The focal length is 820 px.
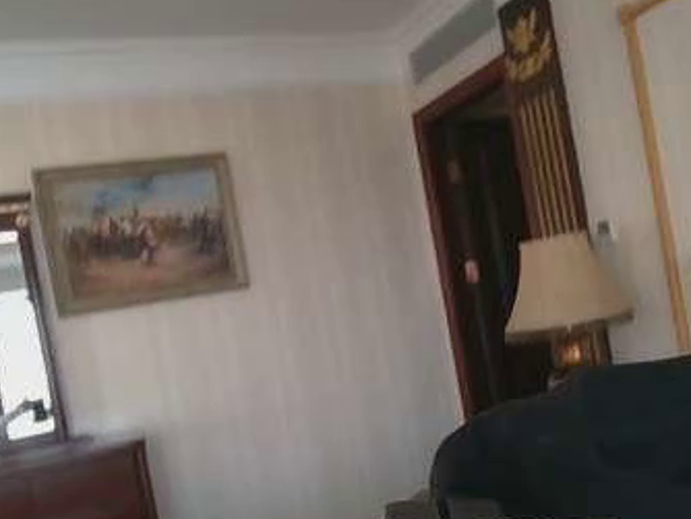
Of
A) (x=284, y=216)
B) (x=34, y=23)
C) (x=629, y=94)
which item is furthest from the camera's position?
(x=284, y=216)

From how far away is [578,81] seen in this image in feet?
9.43

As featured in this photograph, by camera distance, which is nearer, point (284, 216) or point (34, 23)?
point (34, 23)

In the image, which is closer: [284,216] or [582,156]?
[582,156]

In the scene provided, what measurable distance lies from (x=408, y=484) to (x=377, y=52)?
207.8cm

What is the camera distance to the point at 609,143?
9.049 feet

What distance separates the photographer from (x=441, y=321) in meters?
3.97

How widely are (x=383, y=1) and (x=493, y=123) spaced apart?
735mm

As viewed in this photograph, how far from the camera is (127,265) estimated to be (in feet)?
11.38

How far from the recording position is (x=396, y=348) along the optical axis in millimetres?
3864

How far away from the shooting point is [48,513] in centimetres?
279.2

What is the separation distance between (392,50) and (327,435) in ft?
6.16

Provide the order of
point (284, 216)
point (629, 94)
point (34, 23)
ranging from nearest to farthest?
point (629, 94) < point (34, 23) < point (284, 216)

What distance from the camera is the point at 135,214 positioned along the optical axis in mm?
3508

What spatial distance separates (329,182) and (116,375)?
129.3 cm

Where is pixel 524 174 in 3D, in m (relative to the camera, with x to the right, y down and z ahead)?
(0.697, -0.326, 3.180)

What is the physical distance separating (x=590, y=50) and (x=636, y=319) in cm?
92.8

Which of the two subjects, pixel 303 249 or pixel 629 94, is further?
pixel 303 249

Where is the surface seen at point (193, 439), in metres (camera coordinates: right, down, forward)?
(-0.650, 0.775, 3.478)

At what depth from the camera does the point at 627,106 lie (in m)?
2.65

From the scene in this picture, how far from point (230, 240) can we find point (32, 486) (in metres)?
1.34

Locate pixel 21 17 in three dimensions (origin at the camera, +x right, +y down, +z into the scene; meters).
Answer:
(-1.197, -0.890, 3.167)

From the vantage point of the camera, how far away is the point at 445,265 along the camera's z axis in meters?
3.88
